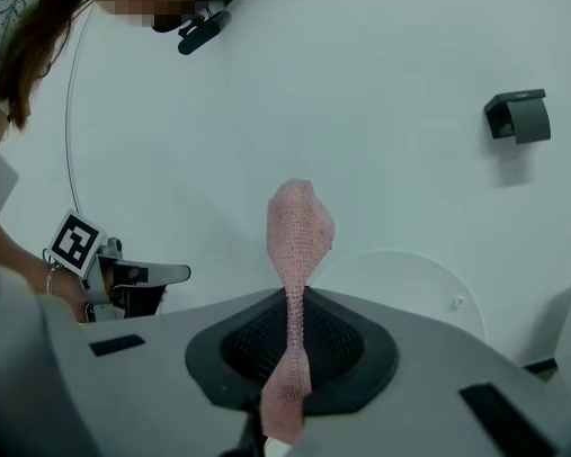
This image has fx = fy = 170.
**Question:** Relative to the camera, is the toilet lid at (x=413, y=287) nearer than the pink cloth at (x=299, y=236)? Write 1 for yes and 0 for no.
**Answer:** 0

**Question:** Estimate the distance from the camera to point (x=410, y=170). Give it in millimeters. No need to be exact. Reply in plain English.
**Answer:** Judging by eye, point (x=410, y=170) is 417 millimeters from the camera.

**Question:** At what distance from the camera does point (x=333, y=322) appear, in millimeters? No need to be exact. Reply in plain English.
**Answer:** Seen from the camera, point (x=333, y=322) lies at a depth of 74 millimeters.

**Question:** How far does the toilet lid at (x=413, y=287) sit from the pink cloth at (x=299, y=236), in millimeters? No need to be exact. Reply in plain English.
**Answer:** The real-world distance between the pink cloth at (x=299, y=236) and the toilet lid at (x=413, y=287) is approximately 252 millimeters.

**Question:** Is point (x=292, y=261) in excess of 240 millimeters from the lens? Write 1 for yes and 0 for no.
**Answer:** 0

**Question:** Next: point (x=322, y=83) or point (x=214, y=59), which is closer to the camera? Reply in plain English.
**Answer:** Between point (x=322, y=83) and point (x=214, y=59), the lens is nearest to point (x=322, y=83).

